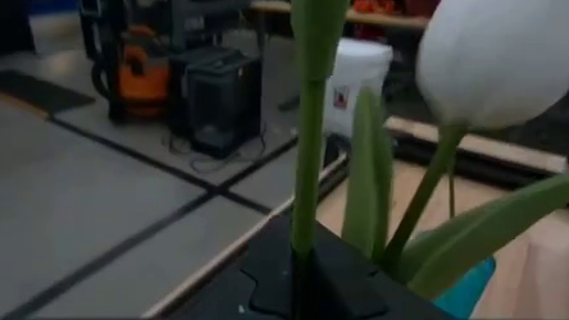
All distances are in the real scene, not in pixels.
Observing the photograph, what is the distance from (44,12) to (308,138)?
18.600 ft

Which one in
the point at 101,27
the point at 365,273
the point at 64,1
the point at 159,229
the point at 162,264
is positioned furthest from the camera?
the point at 64,1

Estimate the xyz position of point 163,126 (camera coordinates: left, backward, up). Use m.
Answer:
(0.862, -2.907, 0.240)

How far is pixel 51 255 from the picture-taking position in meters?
1.67

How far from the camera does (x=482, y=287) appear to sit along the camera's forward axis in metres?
0.37

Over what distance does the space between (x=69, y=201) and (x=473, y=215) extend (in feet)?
7.33

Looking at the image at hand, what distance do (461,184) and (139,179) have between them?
6.318ft

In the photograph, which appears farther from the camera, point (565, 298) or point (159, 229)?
point (159, 229)

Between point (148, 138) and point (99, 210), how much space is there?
0.83 m

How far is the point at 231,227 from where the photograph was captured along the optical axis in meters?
1.90

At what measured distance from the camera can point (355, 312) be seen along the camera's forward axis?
62 millimetres

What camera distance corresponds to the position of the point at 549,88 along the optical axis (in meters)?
0.09

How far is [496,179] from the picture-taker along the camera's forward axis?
2.100ft

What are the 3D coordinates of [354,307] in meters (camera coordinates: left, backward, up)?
(-0.010, -0.063, -0.022)

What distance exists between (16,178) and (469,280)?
8.027ft

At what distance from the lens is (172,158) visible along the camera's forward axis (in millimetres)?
2474

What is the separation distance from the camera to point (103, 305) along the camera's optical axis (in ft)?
4.77

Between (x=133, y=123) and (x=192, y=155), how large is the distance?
678mm

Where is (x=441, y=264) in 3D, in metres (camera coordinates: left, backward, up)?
(-0.039, -0.106, -0.026)

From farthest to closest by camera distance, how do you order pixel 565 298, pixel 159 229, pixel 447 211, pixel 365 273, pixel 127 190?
pixel 127 190
pixel 159 229
pixel 447 211
pixel 565 298
pixel 365 273

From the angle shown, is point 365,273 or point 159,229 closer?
point 365,273

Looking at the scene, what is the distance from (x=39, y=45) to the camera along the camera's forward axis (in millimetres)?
4721

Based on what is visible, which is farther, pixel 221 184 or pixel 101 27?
pixel 101 27
